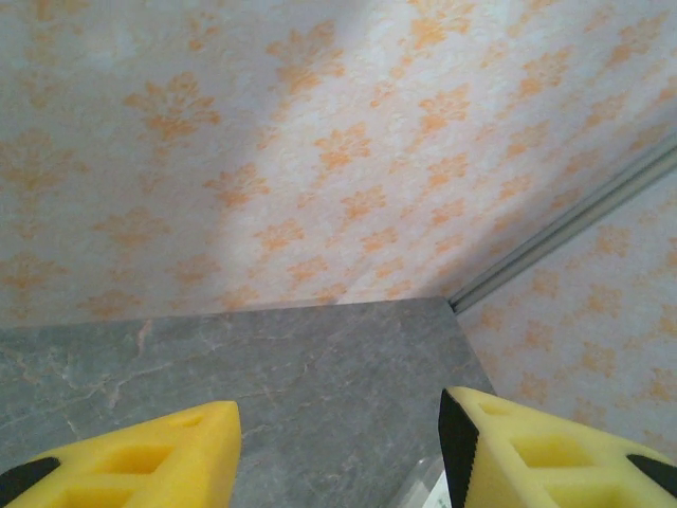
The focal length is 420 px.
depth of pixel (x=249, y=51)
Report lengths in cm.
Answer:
~25.2 cm
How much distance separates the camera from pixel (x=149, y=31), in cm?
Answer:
~22.2 cm
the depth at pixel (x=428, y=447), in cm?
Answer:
~57.9 cm
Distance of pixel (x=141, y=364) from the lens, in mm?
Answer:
~440 mm
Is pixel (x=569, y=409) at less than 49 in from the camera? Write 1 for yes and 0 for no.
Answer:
1
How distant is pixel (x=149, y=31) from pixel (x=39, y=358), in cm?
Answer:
~33.4 cm
